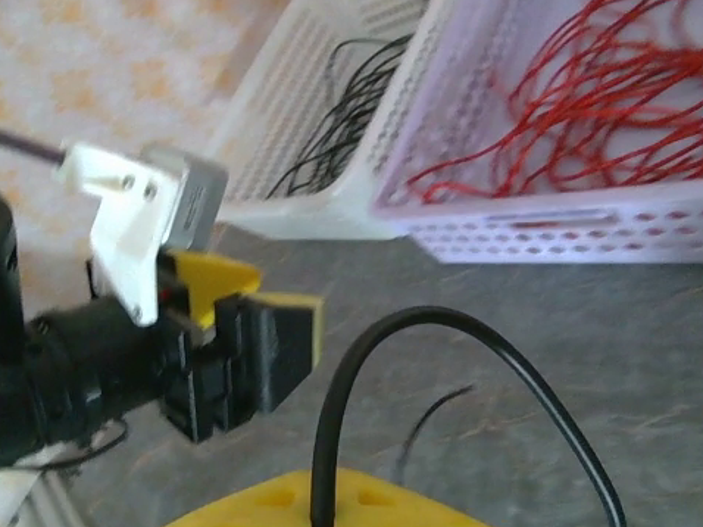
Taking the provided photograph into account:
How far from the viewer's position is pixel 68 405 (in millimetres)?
233

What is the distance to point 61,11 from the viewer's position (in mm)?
638

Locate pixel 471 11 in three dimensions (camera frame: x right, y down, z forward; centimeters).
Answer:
(9.6, -20.2, 47.0)

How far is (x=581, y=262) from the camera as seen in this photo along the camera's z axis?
361mm

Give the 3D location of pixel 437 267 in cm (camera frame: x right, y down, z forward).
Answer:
(6.6, 0.3, 44.4)

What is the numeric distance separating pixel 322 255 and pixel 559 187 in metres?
0.23

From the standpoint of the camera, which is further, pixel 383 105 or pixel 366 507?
pixel 383 105

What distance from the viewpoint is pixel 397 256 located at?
1.571 ft

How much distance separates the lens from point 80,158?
0.25m

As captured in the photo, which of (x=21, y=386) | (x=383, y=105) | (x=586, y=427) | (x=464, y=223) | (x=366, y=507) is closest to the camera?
(x=366, y=507)

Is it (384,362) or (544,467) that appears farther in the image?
(384,362)

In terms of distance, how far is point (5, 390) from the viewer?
21.0 centimetres

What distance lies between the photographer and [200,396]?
0.26 metres

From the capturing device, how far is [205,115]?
76.2 cm

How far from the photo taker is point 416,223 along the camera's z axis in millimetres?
367

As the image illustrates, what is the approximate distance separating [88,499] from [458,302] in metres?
0.45

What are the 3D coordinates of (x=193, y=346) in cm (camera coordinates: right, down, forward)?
(-7.1, 3.7, 25.4)

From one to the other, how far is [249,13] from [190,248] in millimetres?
619

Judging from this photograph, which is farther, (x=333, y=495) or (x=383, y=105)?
(x=383, y=105)

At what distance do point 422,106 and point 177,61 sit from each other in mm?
431

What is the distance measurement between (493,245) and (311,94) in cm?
36.1

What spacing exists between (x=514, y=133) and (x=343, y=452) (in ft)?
0.87

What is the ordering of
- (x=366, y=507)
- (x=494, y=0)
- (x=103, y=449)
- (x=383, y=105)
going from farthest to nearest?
(x=103, y=449), (x=494, y=0), (x=383, y=105), (x=366, y=507)
